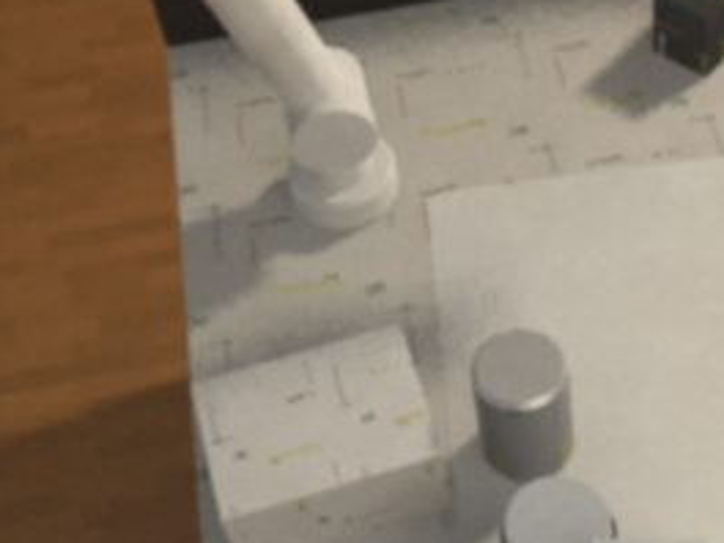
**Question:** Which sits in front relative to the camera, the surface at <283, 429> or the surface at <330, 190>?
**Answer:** surface at <283, 429>

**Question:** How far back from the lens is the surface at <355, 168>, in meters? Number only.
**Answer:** 1.39

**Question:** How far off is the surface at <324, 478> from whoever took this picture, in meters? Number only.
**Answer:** 1.17

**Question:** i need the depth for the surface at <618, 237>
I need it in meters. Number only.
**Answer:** 1.37

